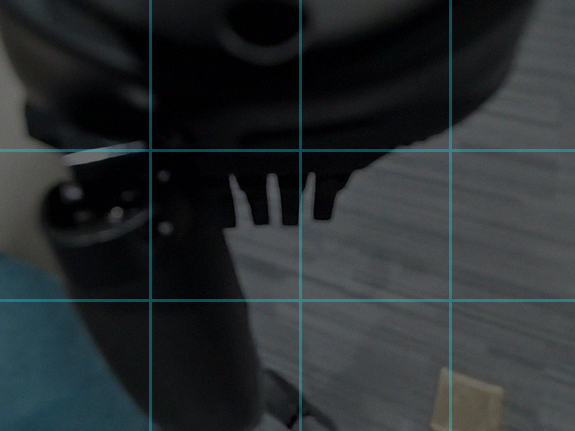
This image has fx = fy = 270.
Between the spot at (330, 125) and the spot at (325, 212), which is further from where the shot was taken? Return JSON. {"estimate": "spot at (325, 212)"}
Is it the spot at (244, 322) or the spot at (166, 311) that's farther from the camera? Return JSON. {"estimate": "spot at (244, 322)"}
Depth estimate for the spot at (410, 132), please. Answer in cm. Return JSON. {"estimate_cm": 6.7}
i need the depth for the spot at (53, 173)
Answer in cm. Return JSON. {"estimate_cm": 38.3}
